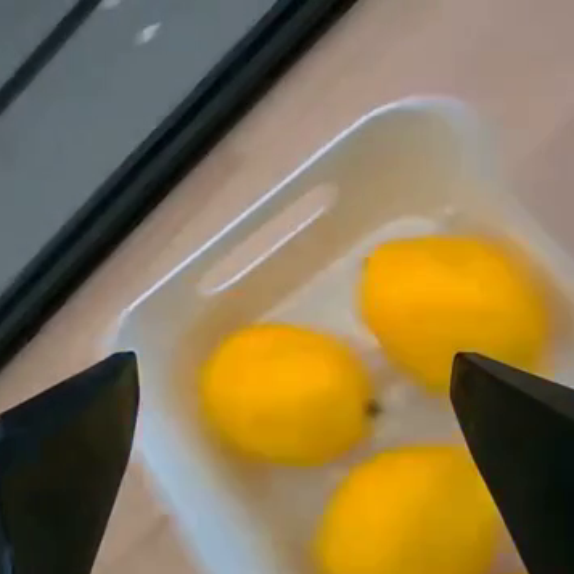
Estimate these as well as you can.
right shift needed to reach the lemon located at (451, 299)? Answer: yes
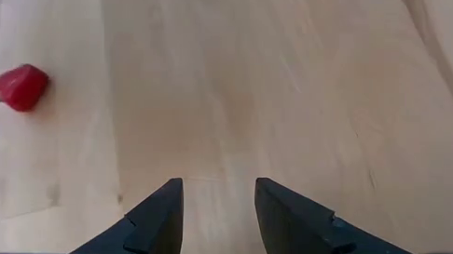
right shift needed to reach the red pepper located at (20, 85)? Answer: no
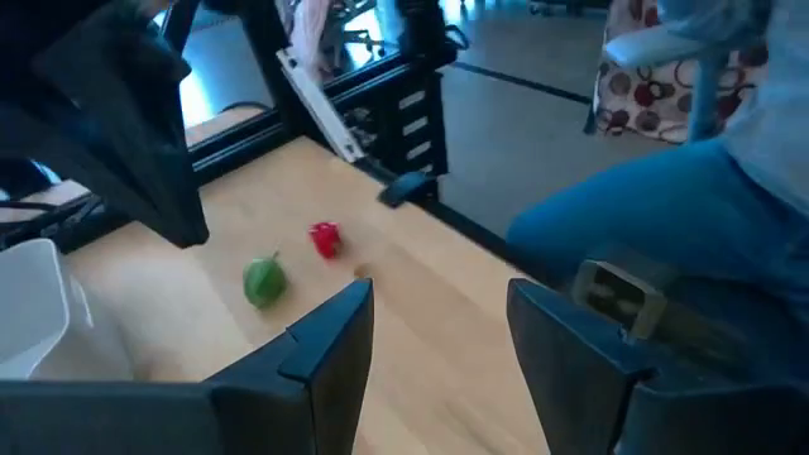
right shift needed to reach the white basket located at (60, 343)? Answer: no
